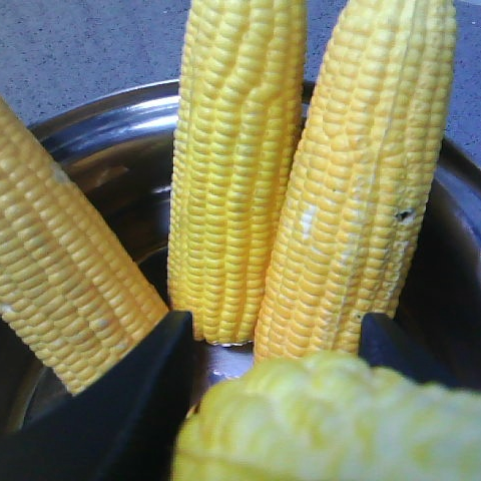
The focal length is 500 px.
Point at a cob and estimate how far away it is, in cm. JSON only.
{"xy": [361, 179], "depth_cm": 16.1}
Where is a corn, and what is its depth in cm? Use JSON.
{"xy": [40, 253], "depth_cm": 17.2}
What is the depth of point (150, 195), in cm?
23.7
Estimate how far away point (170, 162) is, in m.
0.23
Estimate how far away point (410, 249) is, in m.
0.18
